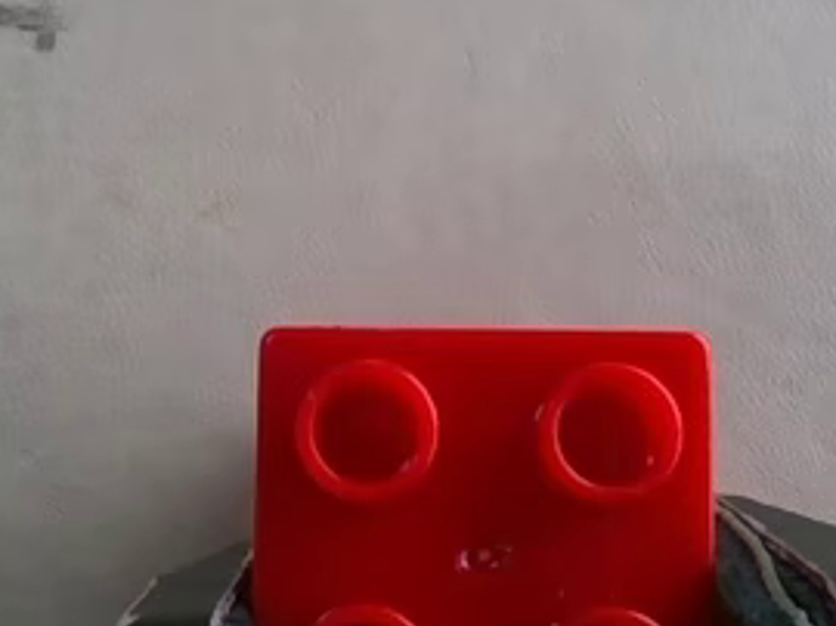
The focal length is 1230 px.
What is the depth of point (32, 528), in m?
0.114
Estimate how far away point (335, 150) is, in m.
0.124
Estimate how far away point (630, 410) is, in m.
0.082
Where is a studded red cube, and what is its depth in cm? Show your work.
Location: (484, 515)
Edge pixels: (255, 559), (713, 559)
Size in the image = 713 − 255 = 458 px
True size ≈ 3.1 cm
Depth = focal length × true size ÷ size in the image = 1230 × 3.1 ÷ 458 = 8.3 cm
